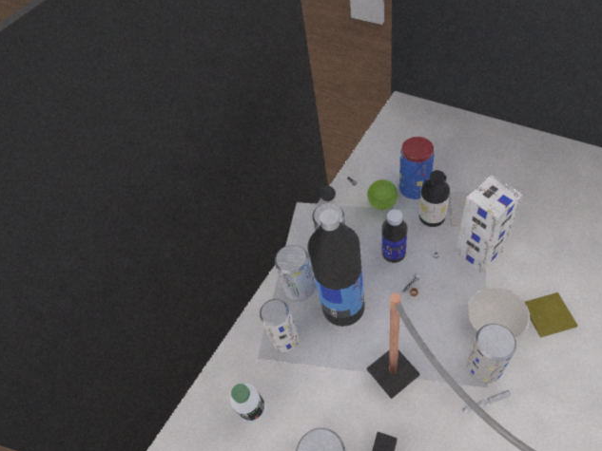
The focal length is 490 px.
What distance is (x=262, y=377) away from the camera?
3.117 ft

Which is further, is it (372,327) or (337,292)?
(372,327)

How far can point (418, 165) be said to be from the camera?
104.6 cm

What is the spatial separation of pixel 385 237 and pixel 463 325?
0.754 ft

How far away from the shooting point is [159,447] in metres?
0.903

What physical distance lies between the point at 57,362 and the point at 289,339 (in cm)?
49.7

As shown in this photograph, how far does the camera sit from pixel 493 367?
81.2cm

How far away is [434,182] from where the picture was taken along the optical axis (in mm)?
996

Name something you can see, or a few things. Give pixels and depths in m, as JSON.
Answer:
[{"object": "jar", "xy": [415, 165], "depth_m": 1.047}, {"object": "can", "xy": [491, 352], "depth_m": 0.789}, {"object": "bottle", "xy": [338, 270], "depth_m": 0.807}, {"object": "tile", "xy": [550, 314], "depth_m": 0.928}]

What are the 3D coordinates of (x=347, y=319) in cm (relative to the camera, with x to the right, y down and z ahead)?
(9.2, 18.5, 96.1)

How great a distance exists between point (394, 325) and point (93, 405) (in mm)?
830

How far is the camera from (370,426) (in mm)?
867

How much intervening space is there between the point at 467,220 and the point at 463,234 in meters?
0.050

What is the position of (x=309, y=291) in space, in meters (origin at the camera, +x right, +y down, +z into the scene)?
(0.018, 0.137, 1.016)

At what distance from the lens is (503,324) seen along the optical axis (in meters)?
0.934

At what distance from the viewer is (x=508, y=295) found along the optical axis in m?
0.951

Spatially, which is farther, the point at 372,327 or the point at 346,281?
the point at 372,327
